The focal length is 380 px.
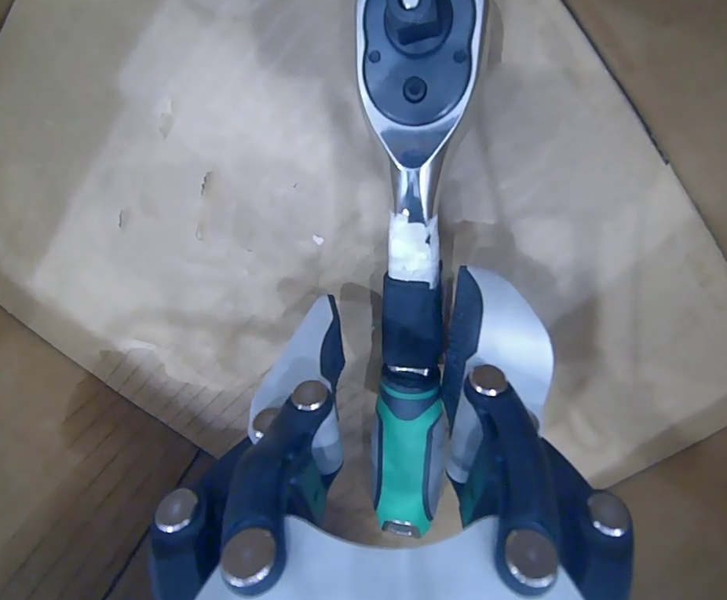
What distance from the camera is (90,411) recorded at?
18.1 centimetres

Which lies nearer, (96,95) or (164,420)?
(96,95)

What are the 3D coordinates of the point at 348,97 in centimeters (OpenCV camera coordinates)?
(-0.6, -6.3, 11.9)

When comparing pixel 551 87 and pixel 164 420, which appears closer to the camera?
pixel 551 87

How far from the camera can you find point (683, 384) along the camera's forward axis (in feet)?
0.472

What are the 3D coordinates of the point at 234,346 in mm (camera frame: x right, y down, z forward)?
(-55, 21, 167)

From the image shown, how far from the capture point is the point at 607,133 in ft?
0.363

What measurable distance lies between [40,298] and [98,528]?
0.315 ft

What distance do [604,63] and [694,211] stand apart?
0.060 meters

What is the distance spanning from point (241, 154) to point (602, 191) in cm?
12.4

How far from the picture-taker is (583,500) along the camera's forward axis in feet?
0.220

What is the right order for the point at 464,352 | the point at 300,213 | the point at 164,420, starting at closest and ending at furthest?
the point at 464,352
the point at 300,213
the point at 164,420

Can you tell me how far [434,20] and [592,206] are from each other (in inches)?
3.18

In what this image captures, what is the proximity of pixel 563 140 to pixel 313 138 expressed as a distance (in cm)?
8.2

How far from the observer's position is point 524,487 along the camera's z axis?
65 millimetres

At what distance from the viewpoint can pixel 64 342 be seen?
178 mm

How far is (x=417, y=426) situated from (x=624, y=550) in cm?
6.8

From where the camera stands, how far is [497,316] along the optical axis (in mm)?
98

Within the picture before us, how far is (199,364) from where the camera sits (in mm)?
174

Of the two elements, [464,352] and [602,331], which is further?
[602,331]

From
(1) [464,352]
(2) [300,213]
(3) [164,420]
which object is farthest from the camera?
(3) [164,420]

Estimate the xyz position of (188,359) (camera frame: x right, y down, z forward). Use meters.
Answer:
(-0.075, 0.027, 0.173)

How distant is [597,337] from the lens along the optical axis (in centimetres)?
14.1
